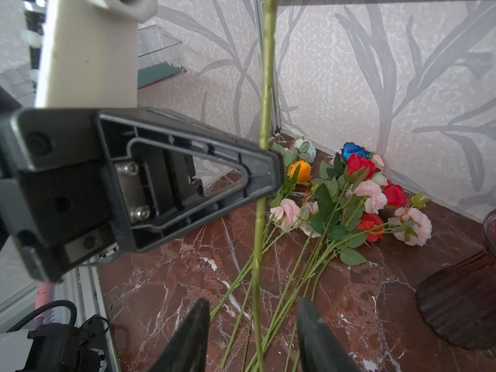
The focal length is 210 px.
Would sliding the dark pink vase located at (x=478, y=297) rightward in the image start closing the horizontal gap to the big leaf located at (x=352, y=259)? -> no
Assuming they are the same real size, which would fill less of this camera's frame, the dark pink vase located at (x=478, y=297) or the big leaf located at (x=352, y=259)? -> the big leaf
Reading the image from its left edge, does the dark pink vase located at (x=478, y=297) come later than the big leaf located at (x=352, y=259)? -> yes
